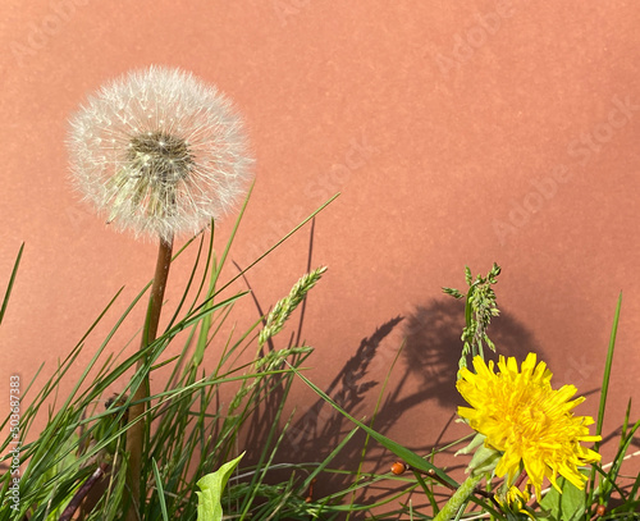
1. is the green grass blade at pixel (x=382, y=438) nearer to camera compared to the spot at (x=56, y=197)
yes
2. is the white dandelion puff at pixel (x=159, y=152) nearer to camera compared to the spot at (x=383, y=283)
yes
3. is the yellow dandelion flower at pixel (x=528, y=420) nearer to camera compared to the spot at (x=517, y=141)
yes
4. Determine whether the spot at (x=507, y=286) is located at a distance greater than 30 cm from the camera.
yes
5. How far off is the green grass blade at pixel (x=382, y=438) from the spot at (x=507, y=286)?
16.8 cm
